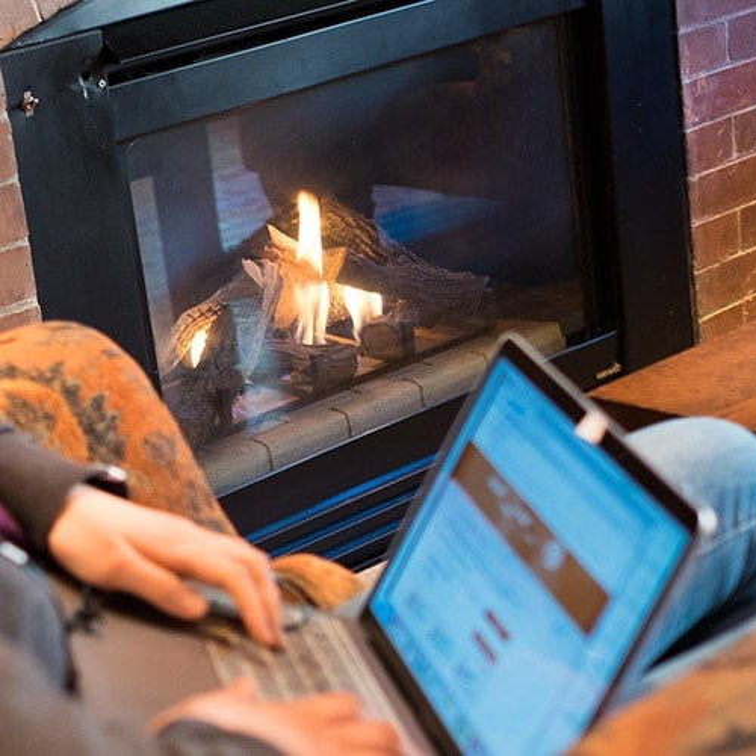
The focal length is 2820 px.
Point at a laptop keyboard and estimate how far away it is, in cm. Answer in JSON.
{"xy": [300, 664], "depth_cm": 197.2}
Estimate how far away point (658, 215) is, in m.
3.695
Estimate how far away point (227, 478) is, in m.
3.269
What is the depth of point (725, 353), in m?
2.561
